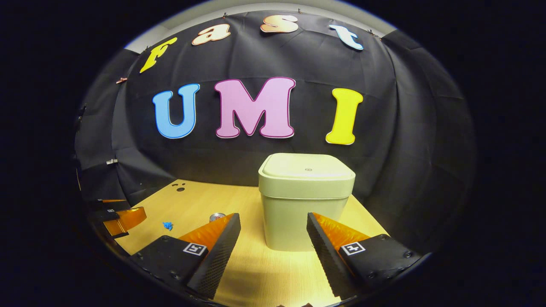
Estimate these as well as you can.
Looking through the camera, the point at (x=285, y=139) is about 24.2 inches away.
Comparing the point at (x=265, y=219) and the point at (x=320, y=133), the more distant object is the point at (x=320, y=133).
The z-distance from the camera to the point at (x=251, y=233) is 15.6 inches.
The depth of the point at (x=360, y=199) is 29.4 inches.
